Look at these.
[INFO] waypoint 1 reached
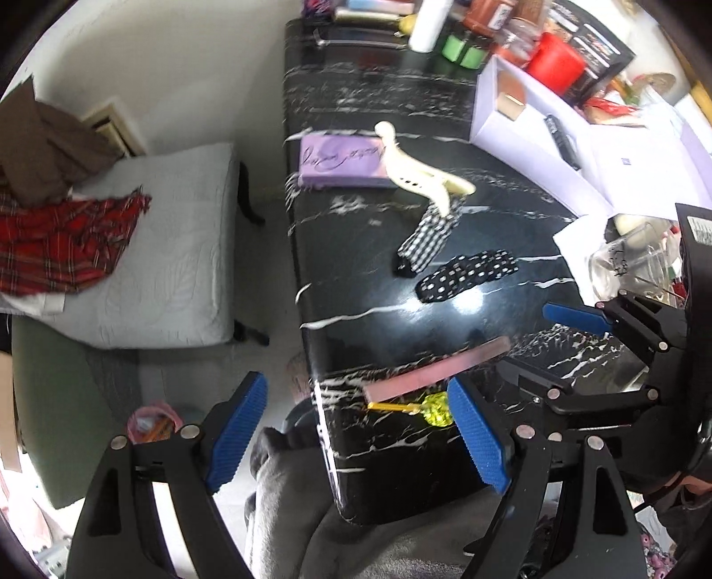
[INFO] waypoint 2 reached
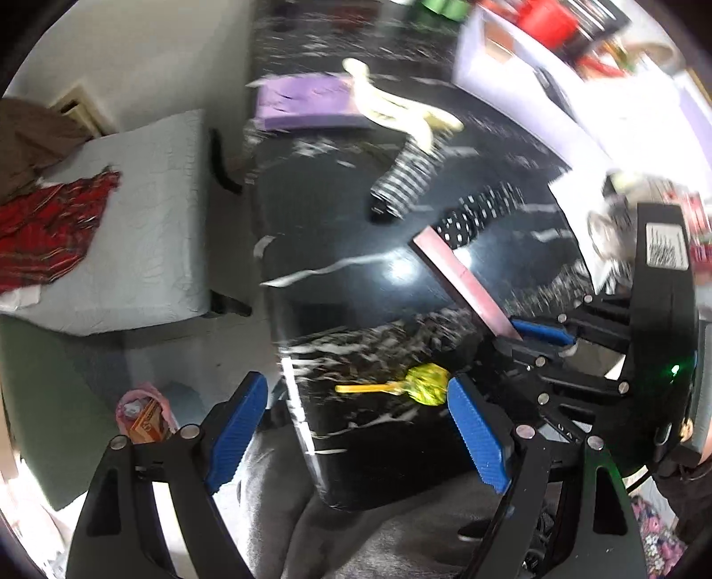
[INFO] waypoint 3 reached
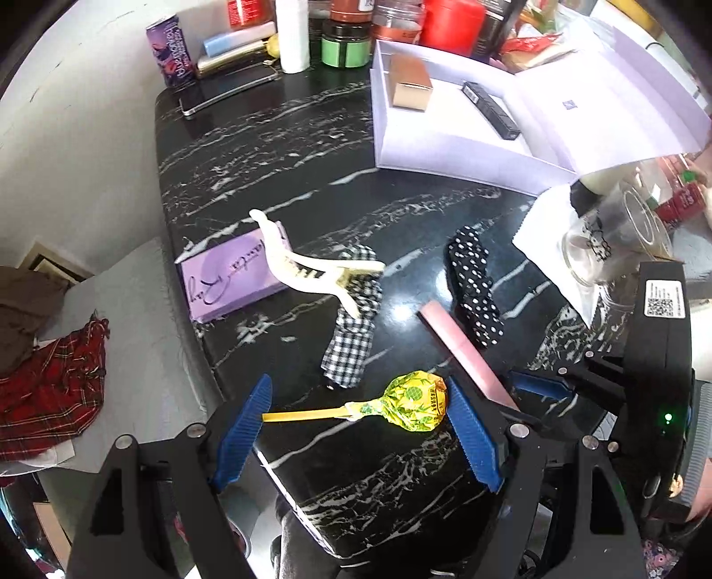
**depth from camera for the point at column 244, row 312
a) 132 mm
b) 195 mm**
b

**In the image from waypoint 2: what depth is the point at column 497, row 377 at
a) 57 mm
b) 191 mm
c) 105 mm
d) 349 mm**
b

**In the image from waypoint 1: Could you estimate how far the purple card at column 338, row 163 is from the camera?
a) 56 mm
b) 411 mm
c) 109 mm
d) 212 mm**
d

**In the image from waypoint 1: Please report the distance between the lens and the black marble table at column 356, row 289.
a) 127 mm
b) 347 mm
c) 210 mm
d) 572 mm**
c

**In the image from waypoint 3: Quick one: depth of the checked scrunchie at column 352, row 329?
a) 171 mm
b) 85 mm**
a

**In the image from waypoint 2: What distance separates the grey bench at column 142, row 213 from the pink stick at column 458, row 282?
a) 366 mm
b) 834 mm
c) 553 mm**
c

